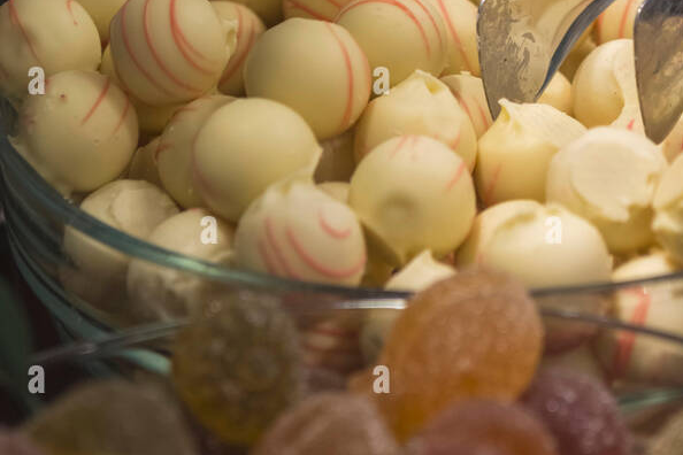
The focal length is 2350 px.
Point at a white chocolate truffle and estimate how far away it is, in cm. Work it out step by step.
Position in the image: (101, 257)
Edges: (77, 297), (144, 182)
Span in pixels = sqrt((144 - 77)^2 + (297 - 182)^2) = 133 px
Actual span ≈ 2.8 cm
Distance from the camera = focal length * actual span / span in pixels = 2350 * 2.8 / 133 = 49.5 cm
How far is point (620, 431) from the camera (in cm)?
44.7
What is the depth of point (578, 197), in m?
0.510
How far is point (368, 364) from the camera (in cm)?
45.8
